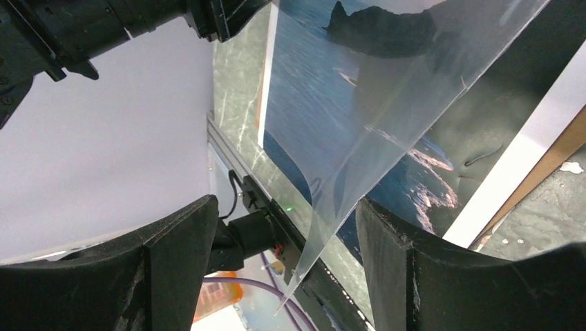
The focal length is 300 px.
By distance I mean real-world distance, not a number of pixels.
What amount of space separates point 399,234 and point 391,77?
168mm

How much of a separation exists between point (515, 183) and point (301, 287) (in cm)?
34.6

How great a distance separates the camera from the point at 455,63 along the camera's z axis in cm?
18.7

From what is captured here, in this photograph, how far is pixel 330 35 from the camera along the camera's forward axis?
27.2cm

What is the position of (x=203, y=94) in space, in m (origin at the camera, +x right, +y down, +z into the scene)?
(-0.191, -0.140, 0.603)

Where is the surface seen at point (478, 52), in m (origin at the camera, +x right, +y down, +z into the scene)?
(0.106, -0.066, 0.174)

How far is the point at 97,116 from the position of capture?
51.5cm

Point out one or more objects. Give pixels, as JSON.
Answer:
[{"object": "lifted clear sheet", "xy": [387, 89]}]

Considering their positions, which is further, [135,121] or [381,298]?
[135,121]

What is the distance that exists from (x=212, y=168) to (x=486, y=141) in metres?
0.607

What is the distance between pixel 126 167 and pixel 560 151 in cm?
66.3

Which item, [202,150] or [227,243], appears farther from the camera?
[202,150]

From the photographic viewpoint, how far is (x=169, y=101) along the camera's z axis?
57.0cm

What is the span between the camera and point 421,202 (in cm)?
23.4

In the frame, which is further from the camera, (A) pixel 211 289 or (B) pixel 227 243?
(A) pixel 211 289

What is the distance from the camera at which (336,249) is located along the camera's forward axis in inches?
14.02

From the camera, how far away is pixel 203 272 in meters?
0.128

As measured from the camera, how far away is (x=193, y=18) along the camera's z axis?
0.899ft
